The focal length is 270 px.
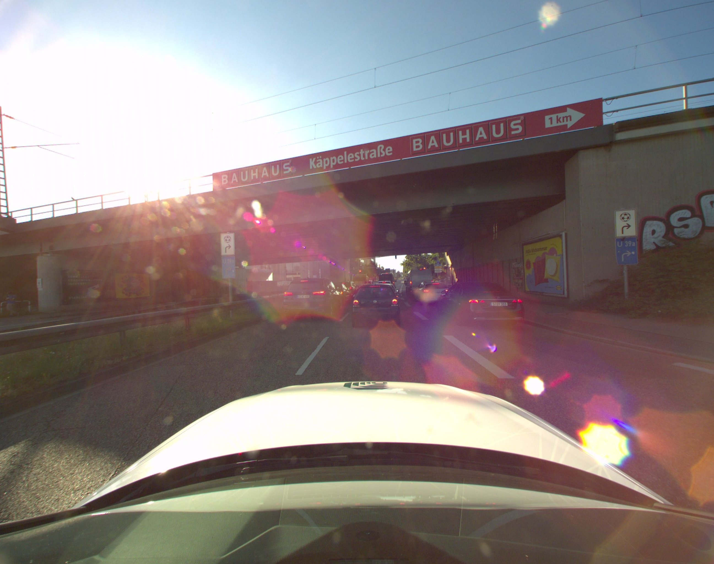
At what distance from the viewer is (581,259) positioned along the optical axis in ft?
34.3

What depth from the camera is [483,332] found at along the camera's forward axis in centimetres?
775

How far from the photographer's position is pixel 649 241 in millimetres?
9720

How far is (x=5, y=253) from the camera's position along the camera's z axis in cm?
2391

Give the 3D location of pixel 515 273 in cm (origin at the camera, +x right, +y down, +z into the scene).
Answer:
(938, -43, 1632)

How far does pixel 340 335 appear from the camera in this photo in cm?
765

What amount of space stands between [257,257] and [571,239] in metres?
31.7

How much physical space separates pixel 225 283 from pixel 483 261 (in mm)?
37821

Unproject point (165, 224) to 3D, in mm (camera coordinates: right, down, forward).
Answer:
(-13711, -3840, 18630)

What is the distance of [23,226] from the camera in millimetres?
19694

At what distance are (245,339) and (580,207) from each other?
505 inches

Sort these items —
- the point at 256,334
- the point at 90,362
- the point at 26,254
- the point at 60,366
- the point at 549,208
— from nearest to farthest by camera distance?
the point at 60,366 → the point at 90,362 → the point at 256,334 → the point at 549,208 → the point at 26,254

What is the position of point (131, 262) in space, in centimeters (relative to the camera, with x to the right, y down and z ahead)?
(-2397, -184, 2775)

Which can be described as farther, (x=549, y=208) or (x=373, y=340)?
(x=549, y=208)

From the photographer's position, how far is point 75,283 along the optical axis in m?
22.8

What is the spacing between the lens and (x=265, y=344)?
670 centimetres

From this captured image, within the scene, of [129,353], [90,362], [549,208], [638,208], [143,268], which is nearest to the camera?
[90,362]

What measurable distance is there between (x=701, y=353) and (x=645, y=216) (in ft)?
23.4

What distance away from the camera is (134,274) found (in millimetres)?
27959

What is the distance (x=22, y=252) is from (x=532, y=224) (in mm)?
39573

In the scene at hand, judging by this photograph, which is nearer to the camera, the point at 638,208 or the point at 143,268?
the point at 638,208

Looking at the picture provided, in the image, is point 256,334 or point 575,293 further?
point 575,293

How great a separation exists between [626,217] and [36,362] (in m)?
15.4
